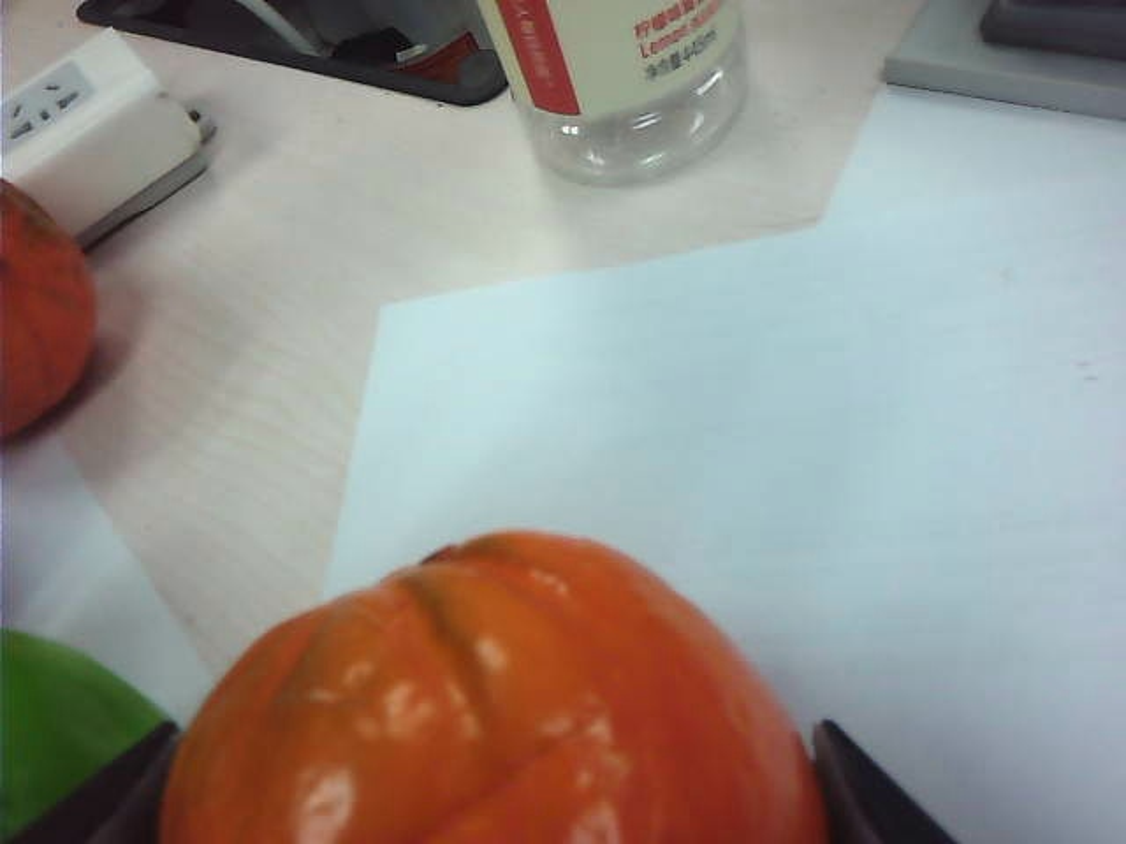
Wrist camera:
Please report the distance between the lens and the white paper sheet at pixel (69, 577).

7.7 inches.

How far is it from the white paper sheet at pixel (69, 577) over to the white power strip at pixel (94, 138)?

5.5 inches.

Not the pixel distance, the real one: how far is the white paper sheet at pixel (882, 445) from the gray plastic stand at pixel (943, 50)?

4.6 inches.

